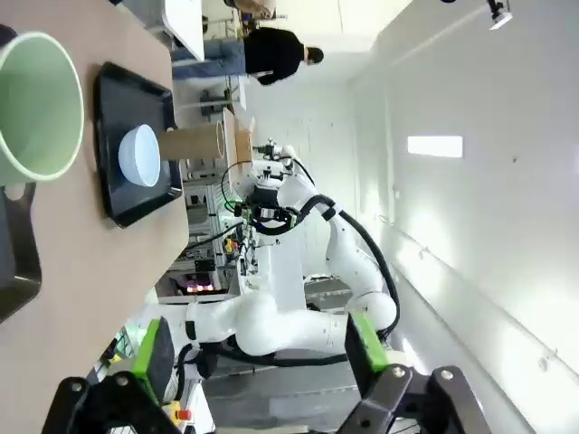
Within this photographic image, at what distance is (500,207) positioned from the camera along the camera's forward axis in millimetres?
1913

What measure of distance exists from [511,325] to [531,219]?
29.16 inches

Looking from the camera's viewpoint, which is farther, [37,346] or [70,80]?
[37,346]

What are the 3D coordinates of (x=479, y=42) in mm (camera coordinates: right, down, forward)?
(1388, -1280, 1762)

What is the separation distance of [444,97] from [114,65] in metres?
2.736

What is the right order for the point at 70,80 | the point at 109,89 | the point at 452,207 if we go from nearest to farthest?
the point at 70,80, the point at 109,89, the point at 452,207

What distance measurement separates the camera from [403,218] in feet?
12.427

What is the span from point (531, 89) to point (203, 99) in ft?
11.913

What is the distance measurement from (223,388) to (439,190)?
341.5 centimetres

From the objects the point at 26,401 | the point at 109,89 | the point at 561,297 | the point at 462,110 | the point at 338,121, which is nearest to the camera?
the point at 26,401

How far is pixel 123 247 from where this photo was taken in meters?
0.550

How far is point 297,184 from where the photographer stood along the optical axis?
841mm

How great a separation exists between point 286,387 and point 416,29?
4341 mm

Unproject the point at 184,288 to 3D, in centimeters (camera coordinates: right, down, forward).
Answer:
(-86.8, 57.2, 277.4)

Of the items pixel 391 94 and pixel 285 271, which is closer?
pixel 285 271

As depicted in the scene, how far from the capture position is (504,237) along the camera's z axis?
1.893 m

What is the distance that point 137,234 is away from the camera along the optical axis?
0.618 m

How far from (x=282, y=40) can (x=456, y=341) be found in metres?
3.014

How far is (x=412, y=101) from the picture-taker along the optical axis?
10.232 feet

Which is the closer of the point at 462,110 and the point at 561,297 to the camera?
the point at 561,297

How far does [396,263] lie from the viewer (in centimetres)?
406.6

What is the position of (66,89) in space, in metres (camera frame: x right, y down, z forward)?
(-0.145, -0.091, 0.174)

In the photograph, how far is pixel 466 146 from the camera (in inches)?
89.15
